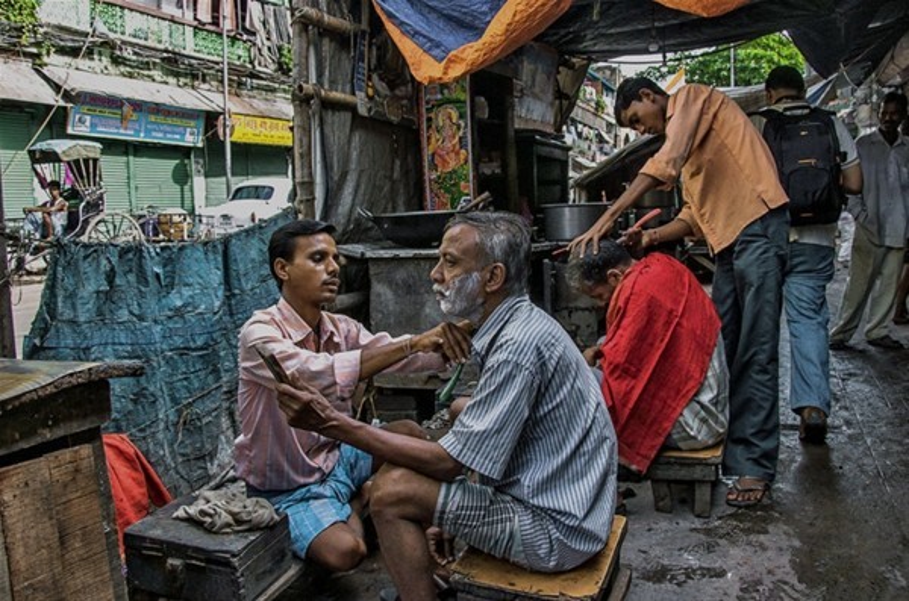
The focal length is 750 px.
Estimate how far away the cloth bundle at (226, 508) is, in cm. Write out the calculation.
Opposite edges: (172, 515), (280, 516)
Physical span ≈ 41.3 cm
Apparent span = √((280 − 172)² + (516 − 515)²) = 108 px
Depth = focal length × physical span / apparent span = 750 × 41.3 / 108 = 286.8 cm
